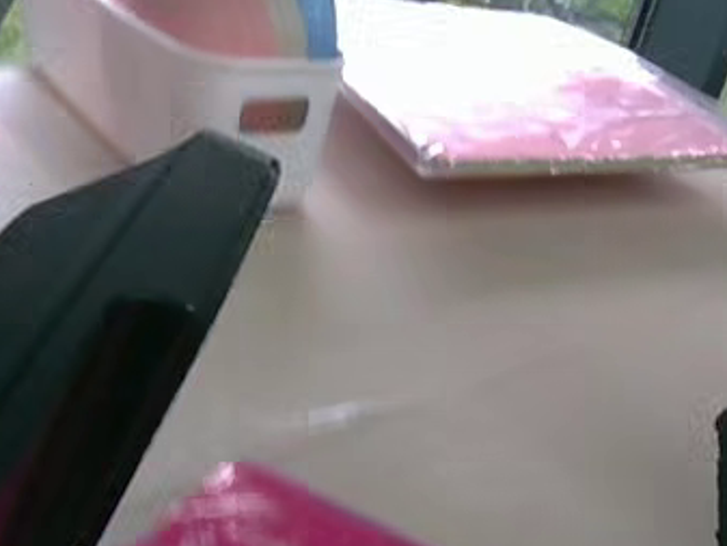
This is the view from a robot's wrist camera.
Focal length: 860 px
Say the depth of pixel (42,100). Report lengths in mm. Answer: Approx. 447 millimetres.
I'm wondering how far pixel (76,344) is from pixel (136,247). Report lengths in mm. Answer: Approx. 11 millimetres.
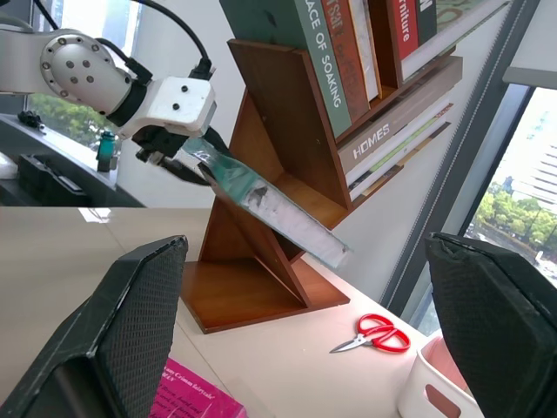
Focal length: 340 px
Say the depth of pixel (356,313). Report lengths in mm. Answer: Approx. 596 millimetres.
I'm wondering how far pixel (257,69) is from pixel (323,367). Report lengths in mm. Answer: Approx. 383 millimetres.
